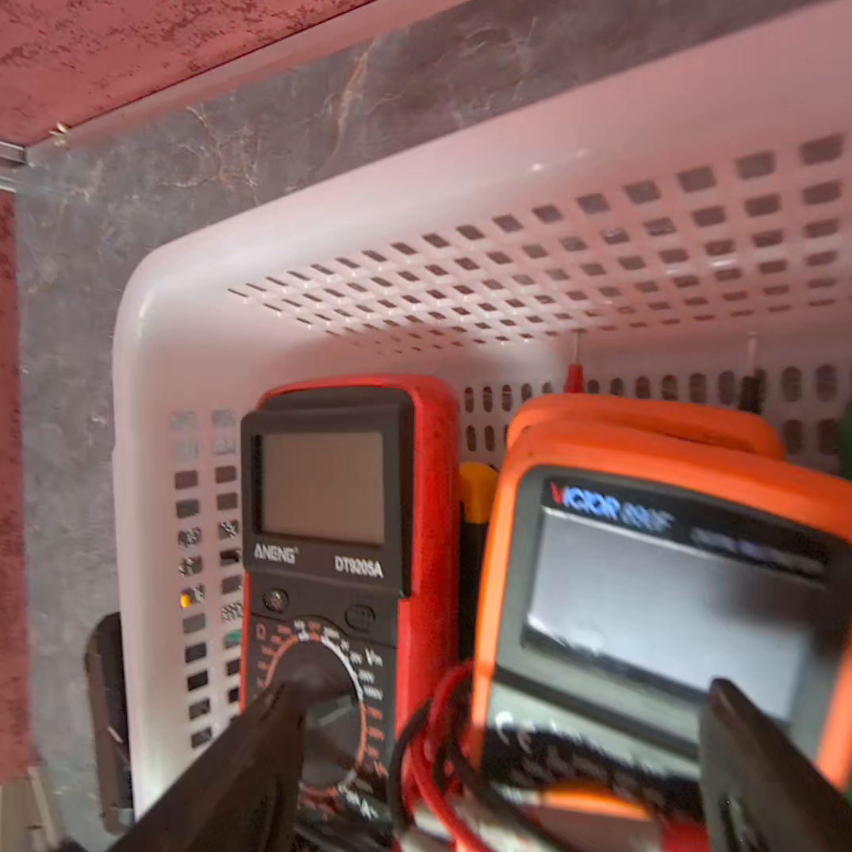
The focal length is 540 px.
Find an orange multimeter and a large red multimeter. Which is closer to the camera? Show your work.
Orange multimeter: at (684, 565), depth ≈ 11.0 cm
Large red multimeter: at (351, 446), depth ≈ 18.0 cm
Compare the depths: 11.0 < 18.0
Closer to the camera: orange multimeter
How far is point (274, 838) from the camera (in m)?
0.085
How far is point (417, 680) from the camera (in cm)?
16.8
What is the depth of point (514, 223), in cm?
12.8
